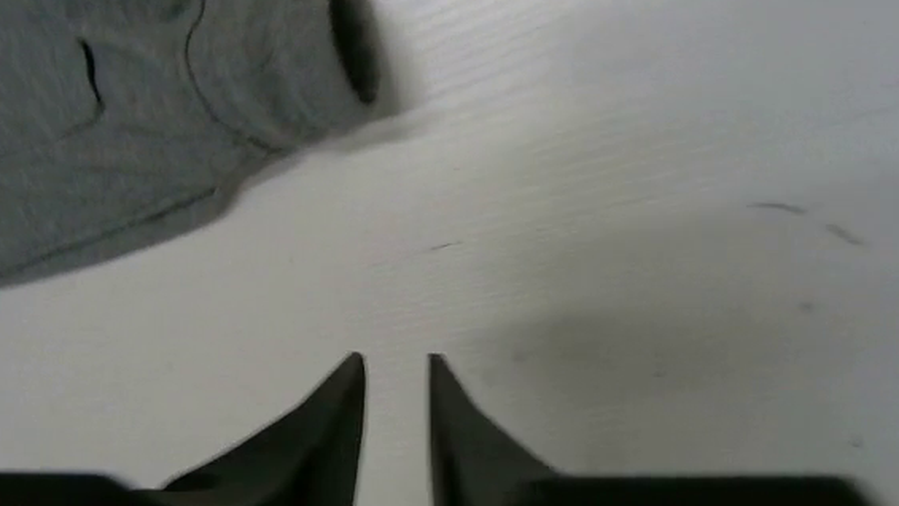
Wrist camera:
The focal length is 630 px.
Question: How far does the arm still need to advance before the fingertips are even with the grey fabric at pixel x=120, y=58, in mm? Use a full sentence.
Answer: The forward distance from the fingertips along the tool axis to the grey fabric is 128 millimetres.

Question: Is the grey fabric left or right of the gripper, and by how much, in mm? Use a full sentence.
Answer: To be in line with the grey fabric, the fingertips should slide 105 millimetres left.

